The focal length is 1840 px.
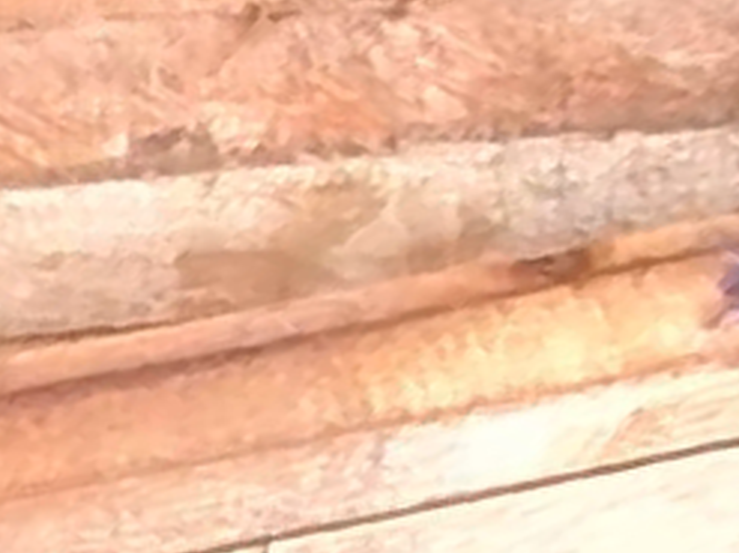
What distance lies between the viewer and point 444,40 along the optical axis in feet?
1.987

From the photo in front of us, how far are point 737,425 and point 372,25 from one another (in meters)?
0.203

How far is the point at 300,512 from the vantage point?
441 mm

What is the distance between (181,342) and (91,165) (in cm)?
14.9

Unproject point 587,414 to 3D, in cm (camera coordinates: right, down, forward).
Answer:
(5.3, 3.4, 45.8)

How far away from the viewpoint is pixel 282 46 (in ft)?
1.958

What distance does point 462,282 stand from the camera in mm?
480

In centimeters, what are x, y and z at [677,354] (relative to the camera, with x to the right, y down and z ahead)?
(7.6, 1.9, 46.6)

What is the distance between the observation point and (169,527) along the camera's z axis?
0.438 m

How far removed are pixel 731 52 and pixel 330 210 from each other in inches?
5.64

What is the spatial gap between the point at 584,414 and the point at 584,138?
17.9cm

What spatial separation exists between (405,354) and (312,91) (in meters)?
0.168

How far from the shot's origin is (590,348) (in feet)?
1.525

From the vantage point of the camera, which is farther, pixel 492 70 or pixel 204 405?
pixel 492 70

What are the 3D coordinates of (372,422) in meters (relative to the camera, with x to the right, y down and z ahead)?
(0.001, 0.036, 0.454)

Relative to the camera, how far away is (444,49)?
1.993 ft

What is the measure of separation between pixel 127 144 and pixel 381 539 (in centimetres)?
21.0

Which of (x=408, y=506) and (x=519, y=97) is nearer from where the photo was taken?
(x=408, y=506)

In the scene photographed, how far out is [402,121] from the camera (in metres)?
0.617

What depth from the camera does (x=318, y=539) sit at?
1.439 ft
